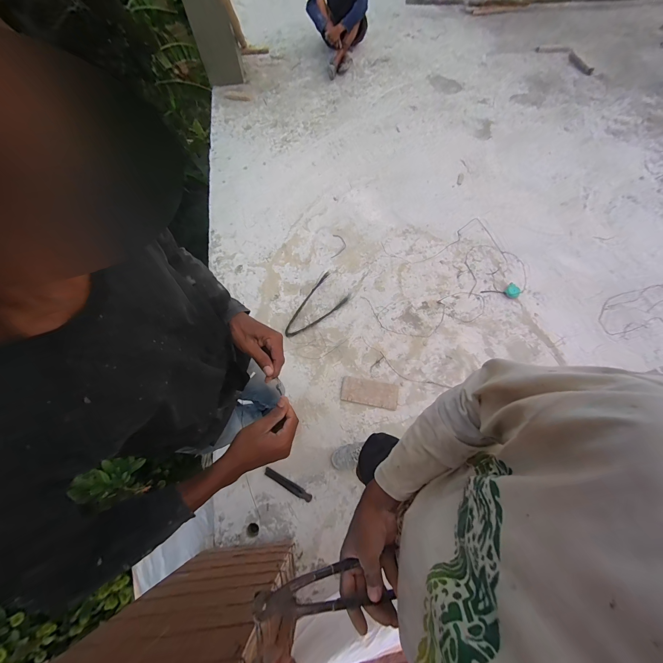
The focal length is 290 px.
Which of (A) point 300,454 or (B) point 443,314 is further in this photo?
(B) point 443,314

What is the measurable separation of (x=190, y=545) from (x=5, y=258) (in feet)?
4.825

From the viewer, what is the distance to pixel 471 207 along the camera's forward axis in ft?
6.592

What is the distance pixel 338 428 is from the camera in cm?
146.1

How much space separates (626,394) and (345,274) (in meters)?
1.683

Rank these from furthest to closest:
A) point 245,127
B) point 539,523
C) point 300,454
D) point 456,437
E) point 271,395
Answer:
point 245,127
point 300,454
point 271,395
point 456,437
point 539,523

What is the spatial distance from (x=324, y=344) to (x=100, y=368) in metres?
1.334

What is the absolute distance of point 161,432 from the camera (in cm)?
44.0

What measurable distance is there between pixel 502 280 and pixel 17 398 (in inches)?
80.00

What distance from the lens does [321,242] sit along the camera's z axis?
1916 mm

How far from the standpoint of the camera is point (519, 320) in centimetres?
167.1

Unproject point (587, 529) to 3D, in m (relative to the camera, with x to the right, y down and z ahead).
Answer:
(0.154, 0.119, 0.173)

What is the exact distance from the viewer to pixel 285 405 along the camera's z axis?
512 mm

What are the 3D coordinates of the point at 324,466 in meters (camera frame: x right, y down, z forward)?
(-0.034, 0.643, 1.381)

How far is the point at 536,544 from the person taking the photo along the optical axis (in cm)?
20.5

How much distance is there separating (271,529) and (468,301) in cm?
155.9

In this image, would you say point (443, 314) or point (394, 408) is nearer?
point (394, 408)

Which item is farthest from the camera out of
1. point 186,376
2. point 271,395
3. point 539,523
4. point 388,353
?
point 388,353

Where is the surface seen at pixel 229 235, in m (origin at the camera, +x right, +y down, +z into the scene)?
(-0.689, -0.649, 1.947)

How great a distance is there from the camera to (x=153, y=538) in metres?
0.424

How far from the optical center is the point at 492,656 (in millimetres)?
211

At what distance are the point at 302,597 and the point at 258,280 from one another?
61.22 inches

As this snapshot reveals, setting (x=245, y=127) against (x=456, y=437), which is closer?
(x=456, y=437)
